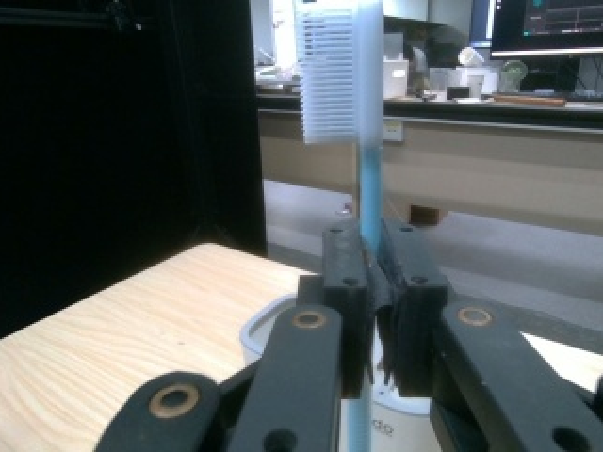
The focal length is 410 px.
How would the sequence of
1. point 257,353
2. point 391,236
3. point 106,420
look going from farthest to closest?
point 106,420 → point 257,353 → point 391,236

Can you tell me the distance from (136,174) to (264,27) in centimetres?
284.6

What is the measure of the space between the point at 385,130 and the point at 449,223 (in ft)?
2.972

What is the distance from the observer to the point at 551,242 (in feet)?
6.487

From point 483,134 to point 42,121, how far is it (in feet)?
4.508

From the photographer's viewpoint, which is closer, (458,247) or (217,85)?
(217,85)

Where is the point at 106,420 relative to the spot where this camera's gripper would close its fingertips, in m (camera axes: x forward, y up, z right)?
(0.256, -0.164, -0.186)

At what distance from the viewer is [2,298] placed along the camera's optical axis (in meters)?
1.178

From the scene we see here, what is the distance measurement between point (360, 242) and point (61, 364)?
0.451 metres

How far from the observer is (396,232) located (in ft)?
0.334

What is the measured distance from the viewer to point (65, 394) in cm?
40.1

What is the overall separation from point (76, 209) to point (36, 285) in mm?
243

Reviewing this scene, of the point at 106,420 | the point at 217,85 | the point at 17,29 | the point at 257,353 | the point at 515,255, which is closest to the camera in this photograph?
the point at 257,353

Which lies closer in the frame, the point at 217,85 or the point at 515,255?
the point at 217,85

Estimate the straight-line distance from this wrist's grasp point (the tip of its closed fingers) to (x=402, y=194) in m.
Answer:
1.617

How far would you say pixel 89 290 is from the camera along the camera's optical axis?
1373 millimetres

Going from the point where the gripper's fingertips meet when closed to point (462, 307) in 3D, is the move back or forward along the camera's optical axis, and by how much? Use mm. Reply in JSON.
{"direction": "back", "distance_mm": 39}

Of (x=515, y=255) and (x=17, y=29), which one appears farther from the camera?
(x=515, y=255)

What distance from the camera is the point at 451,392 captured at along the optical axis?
0.071m

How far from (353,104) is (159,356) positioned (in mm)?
417

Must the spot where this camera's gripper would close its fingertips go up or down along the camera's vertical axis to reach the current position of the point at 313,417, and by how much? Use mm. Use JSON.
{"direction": "down", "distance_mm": 17}

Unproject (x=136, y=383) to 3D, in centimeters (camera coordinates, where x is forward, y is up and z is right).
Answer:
(40.7, -15.3, -15.9)

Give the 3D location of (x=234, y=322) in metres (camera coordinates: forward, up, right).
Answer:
(0.488, -0.114, -0.077)

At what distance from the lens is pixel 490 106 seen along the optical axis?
927 millimetres

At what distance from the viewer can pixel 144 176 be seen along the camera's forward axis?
1.446 meters

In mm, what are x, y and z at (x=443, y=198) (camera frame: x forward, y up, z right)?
(1577, 108, 562)

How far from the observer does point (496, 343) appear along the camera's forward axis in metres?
0.063
